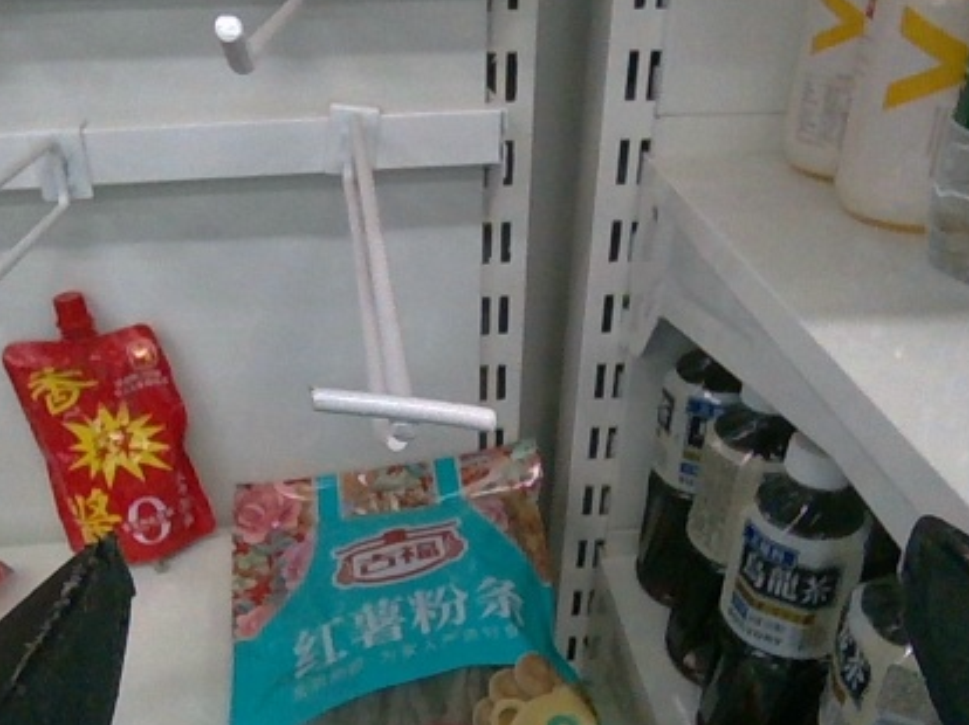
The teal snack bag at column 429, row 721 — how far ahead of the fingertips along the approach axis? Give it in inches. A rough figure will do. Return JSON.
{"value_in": 9}

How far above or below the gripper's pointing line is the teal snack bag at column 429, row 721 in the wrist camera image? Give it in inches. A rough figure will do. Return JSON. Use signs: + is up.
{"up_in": -11}

